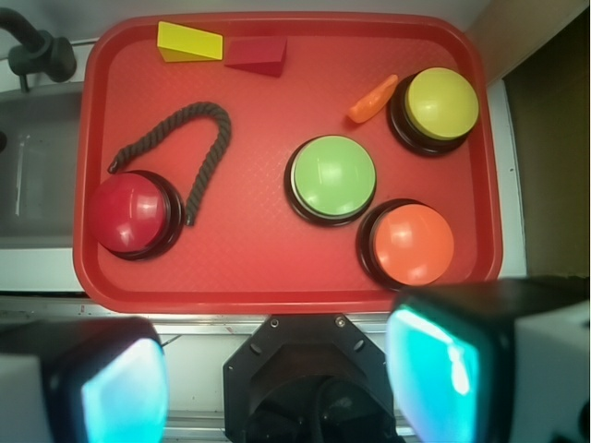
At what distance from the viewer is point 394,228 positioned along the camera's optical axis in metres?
0.252

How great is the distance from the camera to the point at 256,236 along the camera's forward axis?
0.934 ft

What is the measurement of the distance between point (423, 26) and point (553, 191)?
0.208 m

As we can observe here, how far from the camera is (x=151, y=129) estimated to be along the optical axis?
0.960ft

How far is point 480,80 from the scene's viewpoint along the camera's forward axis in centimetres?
29.3

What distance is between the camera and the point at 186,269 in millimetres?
280

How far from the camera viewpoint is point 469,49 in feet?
0.971

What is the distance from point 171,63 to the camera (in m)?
0.299

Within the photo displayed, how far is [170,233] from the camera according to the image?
26.6 cm

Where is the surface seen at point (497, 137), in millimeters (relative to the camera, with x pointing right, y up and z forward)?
(228, 94, 306)

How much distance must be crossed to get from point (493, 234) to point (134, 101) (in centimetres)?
37.1

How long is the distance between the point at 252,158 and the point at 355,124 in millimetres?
106

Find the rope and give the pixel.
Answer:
[217, 152]

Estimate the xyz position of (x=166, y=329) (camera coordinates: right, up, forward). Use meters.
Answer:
(-0.107, -0.097, 0.281)

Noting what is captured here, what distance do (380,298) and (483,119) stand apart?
202 millimetres
